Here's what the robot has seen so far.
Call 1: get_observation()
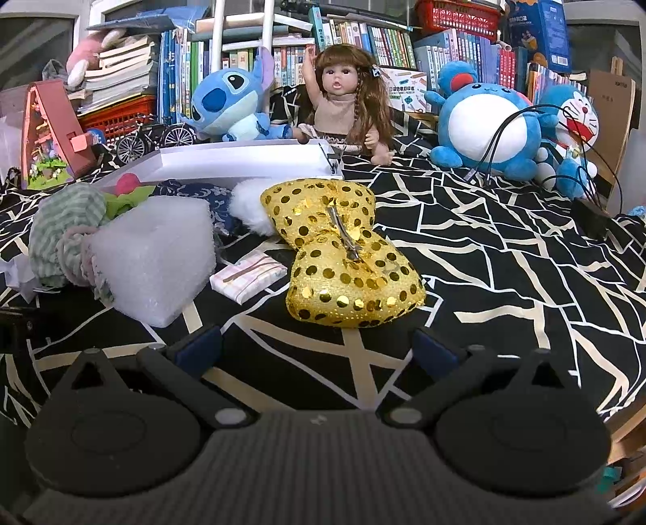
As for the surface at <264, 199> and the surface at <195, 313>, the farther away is the surface at <264, 199>.
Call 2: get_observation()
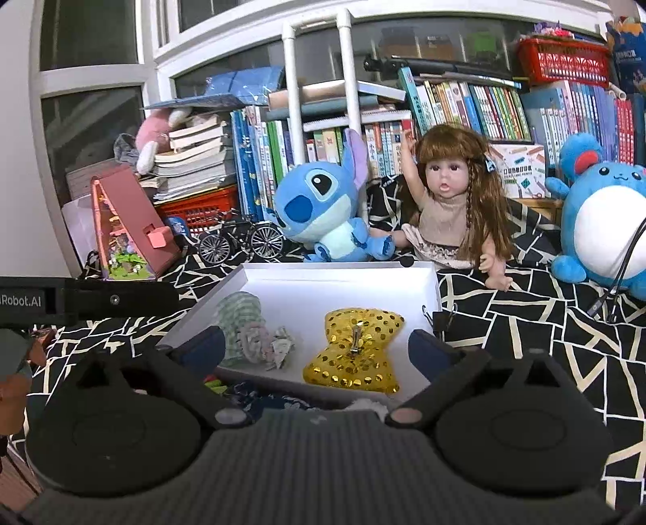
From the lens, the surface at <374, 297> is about 38.8 centimetres away.
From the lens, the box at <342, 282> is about 43.0 centimetres away.
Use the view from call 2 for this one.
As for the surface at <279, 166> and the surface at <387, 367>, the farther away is the surface at <279, 166>.
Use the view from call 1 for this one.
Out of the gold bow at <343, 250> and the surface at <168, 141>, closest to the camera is the gold bow at <343, 250>.
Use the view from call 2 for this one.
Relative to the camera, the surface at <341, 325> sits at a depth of 29.3 centimetres.
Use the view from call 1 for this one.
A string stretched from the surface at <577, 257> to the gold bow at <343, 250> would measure 25.9 centimetres.
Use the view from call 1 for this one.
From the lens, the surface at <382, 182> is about 38.5 centimetres away.
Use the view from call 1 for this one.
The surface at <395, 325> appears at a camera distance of 16.3 centimetres.
